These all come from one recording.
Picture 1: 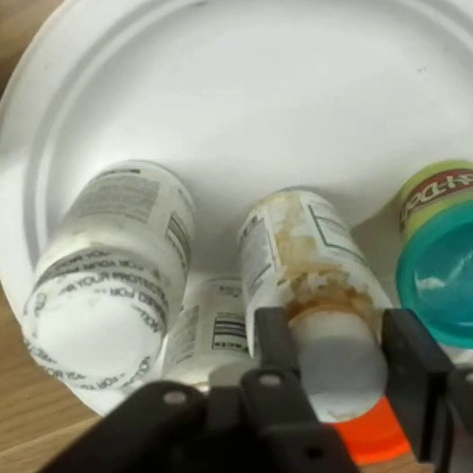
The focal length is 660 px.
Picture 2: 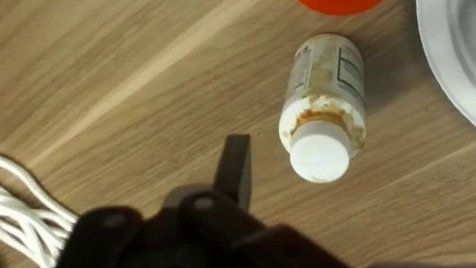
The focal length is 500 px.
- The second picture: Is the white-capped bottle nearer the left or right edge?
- right
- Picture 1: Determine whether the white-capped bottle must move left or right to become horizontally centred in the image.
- right
